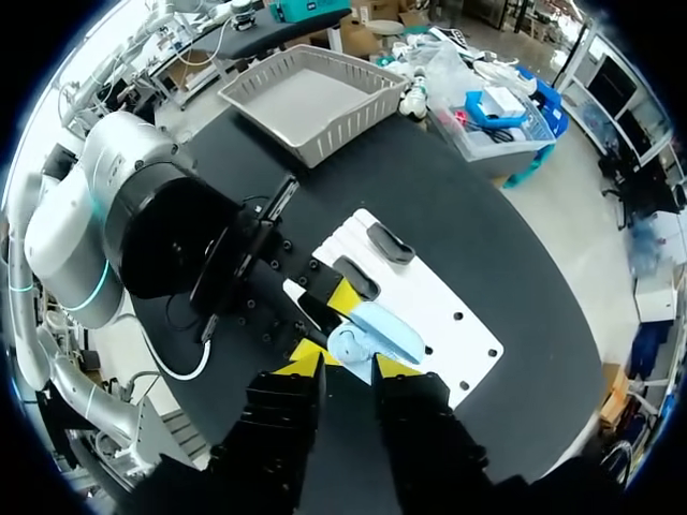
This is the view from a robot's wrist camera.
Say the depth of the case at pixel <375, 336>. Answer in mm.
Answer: ~121 millimetres
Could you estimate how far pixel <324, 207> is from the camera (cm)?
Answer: ~32.9 centimetres
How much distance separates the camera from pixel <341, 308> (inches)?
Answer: ~5.3 inches
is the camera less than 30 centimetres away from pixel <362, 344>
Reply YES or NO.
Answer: YES
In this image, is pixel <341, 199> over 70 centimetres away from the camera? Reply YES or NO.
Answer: NO
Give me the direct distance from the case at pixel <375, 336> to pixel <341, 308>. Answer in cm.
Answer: ~2.7 centimetres
